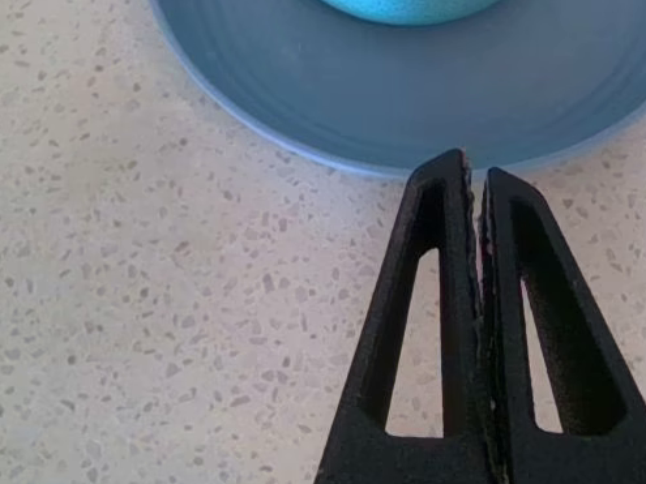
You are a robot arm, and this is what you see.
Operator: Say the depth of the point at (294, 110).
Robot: 28 centimeters.
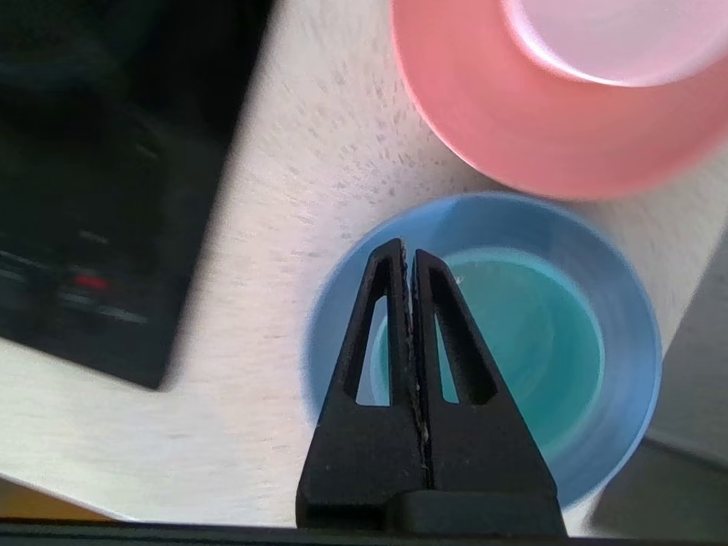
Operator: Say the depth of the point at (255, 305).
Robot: 31 centimeters.
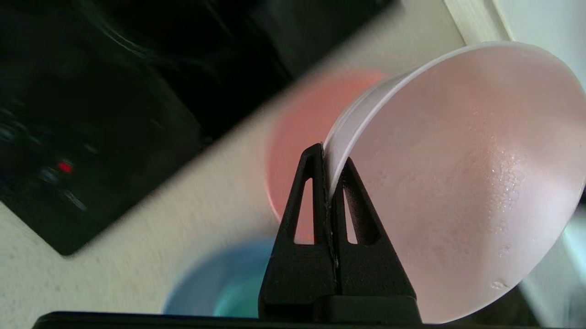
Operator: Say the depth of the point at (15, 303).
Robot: 28 centimeters.
